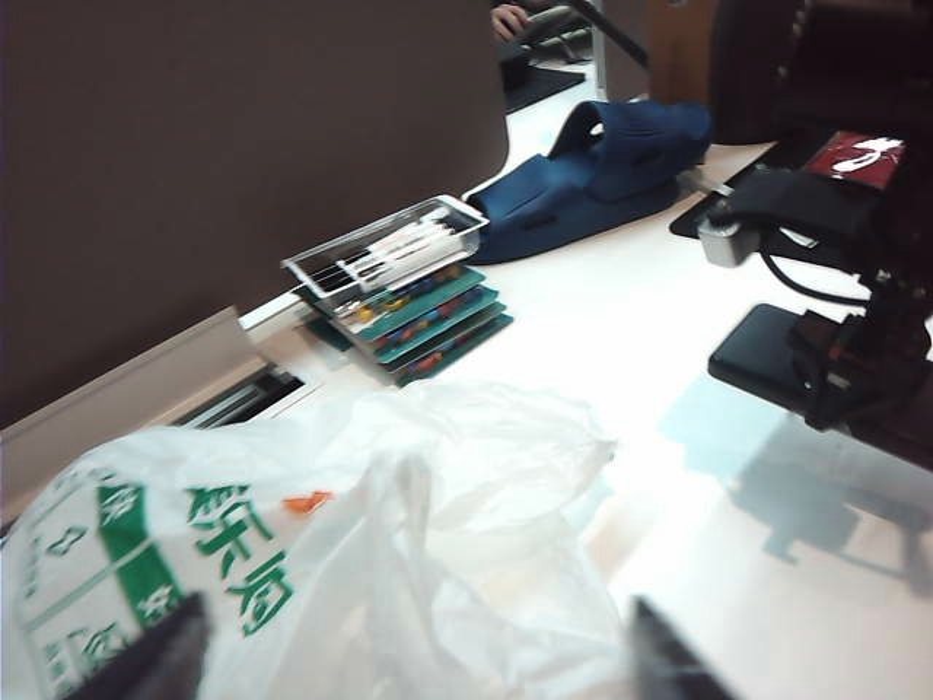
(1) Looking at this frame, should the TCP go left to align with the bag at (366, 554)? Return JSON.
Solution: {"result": true}
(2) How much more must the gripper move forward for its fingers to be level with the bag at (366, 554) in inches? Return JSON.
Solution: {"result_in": 3.9}
